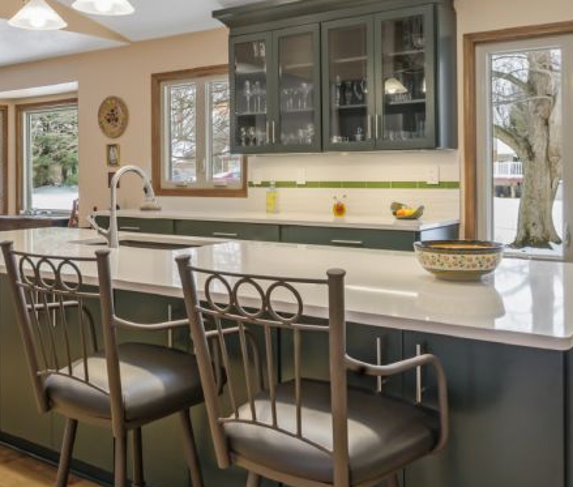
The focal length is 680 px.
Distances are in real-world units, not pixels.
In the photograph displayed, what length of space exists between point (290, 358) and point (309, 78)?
309 centimetres

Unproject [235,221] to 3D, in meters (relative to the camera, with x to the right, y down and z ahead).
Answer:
(-0.35, -0.15, 4.69)

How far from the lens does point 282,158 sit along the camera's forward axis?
5.30m

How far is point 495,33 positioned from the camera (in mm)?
4287

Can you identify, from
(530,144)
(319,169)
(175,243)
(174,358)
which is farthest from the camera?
(319,169)

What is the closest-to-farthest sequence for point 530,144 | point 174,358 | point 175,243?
1. point 174,358
2. point 175,243
3. point 530,144

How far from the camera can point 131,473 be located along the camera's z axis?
237 centimetres

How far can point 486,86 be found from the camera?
4.42 metres

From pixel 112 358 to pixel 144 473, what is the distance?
83 centimetres

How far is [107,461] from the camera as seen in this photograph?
8.15 ft

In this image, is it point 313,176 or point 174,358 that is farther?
point 313,176

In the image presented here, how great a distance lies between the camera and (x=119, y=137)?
626cm

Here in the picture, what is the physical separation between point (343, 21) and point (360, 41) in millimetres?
181

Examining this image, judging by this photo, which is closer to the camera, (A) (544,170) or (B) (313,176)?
(A) (544,170)

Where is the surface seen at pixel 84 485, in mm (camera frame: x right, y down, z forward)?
(-773, 921, 2595)

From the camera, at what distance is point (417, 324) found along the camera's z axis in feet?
5.08

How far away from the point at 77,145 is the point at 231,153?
267 cm

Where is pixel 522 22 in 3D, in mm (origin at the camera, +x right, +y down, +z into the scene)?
(1460, -1365, 4197)

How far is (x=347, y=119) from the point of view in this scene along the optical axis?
4.59m

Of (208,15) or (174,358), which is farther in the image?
(208,15)

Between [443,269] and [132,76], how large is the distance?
15.7ft

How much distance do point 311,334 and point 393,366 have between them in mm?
524

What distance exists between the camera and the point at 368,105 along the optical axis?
14.5 ft
